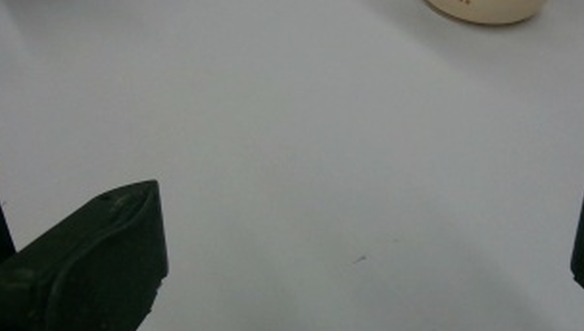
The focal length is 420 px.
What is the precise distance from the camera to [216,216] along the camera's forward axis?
7.94 inches

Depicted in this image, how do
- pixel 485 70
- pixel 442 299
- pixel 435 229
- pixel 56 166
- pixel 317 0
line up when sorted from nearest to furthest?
1. pixel 442 299
2. pixel 435 229
3. pixel 56 166
4. pixel 485 70
5. pixel 317 0

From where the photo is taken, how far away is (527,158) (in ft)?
0.72

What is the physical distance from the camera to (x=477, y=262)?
181 mm

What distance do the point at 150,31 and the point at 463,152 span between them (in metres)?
0.22

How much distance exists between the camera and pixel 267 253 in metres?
0.19

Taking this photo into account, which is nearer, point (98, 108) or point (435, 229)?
point (435, 229)

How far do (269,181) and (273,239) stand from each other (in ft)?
0.11

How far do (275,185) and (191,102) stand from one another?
0.08 m

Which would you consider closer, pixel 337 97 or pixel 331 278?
pixel 331 278

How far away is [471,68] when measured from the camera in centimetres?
26.8

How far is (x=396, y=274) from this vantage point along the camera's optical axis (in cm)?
17.9

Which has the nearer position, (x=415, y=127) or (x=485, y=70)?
(x=415, y=127)

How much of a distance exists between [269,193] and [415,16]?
0.628ft

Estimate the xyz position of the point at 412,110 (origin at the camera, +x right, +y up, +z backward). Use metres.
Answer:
(0.072, 0.033, -0.244)

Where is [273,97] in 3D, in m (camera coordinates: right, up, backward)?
(-0.010, 0.041, -0.253)

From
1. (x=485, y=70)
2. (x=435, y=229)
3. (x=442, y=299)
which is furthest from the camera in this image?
(x=485, y=70)

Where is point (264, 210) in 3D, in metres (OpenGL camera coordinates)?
(-0.013, -0.022, -0.203)

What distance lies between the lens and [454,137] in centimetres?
23.0

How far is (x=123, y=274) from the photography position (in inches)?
2.84

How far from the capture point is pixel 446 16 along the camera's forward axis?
0.31m

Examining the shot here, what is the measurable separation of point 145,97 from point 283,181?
10.3cm
